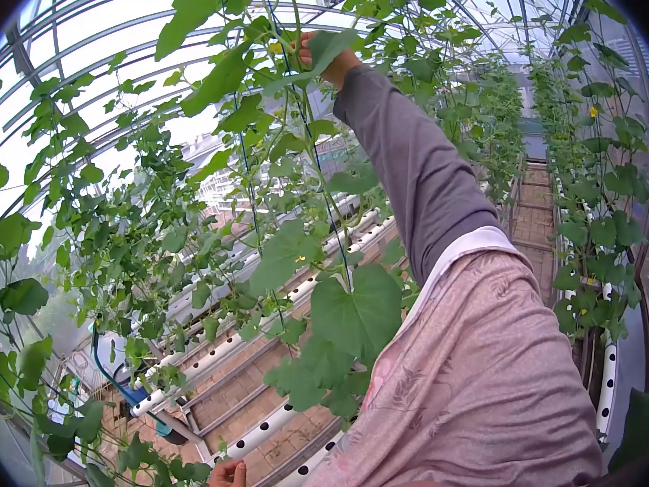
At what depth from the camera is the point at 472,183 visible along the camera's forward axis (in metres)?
0.203

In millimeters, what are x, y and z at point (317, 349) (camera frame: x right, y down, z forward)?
(-14, 205, 455)

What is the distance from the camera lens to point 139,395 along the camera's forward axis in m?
1.043

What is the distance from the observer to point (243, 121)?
0.395 metres

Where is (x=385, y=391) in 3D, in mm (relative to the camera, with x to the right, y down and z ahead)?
(49, 116, 169)

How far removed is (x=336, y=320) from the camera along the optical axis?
1.216ft

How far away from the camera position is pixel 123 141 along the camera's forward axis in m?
0.833

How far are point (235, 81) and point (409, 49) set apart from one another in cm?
73.5

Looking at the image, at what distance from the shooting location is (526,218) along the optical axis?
7.146ft

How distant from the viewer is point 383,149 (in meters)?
0.250

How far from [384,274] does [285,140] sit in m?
0.306

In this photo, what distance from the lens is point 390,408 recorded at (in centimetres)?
16.6

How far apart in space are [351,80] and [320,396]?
0.619 meters

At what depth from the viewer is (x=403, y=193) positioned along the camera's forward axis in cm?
24.1

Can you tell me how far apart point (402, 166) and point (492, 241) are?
0.116 meters

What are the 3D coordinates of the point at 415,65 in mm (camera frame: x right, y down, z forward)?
(309, -610, 650)

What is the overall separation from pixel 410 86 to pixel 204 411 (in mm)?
2422
